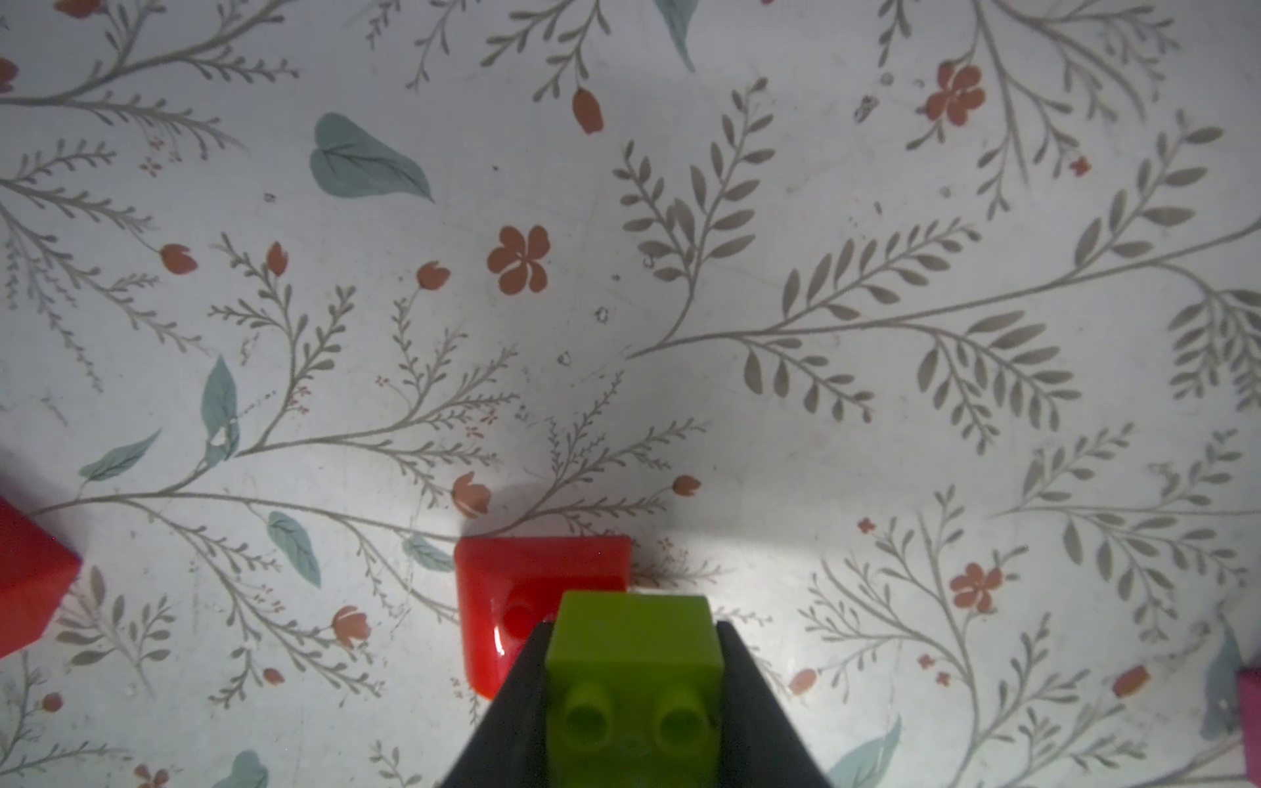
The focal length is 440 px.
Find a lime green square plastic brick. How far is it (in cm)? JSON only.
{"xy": [632, 652], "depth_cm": 7.6}
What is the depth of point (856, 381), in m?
0.112
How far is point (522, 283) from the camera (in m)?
0.113
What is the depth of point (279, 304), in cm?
11.8
